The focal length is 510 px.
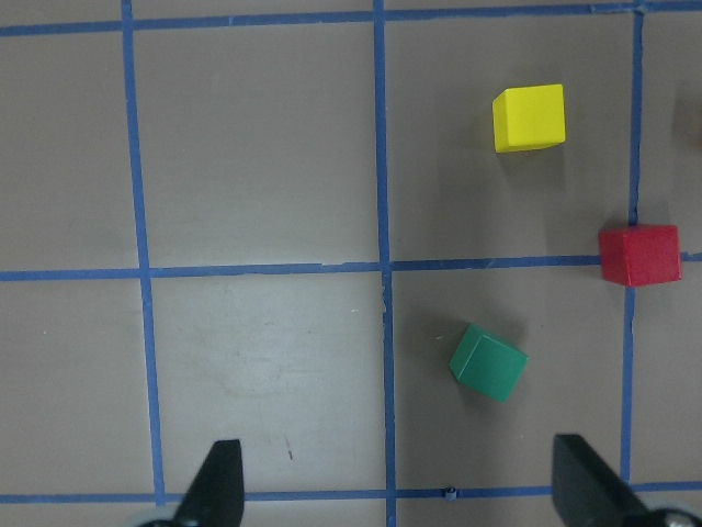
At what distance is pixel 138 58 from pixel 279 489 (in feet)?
1.474

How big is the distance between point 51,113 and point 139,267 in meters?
0.170

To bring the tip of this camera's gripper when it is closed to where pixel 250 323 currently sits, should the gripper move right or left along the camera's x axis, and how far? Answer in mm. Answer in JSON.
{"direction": "left", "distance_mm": 116}

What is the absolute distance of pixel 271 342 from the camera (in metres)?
0.511

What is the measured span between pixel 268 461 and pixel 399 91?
392mm

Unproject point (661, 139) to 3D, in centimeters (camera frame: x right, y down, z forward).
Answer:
(29.5, -12.0, 48.6)

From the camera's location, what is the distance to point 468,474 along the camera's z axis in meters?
0.523

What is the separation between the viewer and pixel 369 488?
525 millimetres

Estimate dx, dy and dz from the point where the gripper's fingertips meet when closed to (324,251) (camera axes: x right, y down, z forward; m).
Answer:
(-0.042, -0.071, 0.341)

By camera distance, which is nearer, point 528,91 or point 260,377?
point 528,91

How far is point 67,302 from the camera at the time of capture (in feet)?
1.671

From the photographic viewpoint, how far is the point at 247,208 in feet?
1.631

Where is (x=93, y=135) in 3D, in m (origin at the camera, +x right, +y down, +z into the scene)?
(-0.252, -0.126, 0.492)

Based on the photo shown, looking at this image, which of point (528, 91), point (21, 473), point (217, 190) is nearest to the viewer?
point (528, 91)

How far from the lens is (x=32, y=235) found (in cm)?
50.3

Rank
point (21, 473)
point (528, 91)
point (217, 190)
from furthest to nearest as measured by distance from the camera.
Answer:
point (21, 473)
point (217, 190)
point (528, 91)

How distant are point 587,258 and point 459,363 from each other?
16.5 centimetres

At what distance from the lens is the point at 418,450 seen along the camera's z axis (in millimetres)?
521

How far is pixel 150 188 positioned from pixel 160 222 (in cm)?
3.4

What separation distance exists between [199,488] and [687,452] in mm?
566

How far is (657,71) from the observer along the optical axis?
18.86 inches

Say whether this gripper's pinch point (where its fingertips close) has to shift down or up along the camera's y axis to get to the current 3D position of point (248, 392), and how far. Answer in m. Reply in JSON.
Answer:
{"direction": "down", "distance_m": 0.071}

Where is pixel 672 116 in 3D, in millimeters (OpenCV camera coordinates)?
(304, -142, 483)

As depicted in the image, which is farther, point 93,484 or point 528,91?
point 93,484

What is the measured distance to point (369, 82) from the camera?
0.483m

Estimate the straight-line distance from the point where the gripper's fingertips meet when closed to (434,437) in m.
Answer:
0.384

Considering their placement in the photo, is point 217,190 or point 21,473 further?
point 21,473
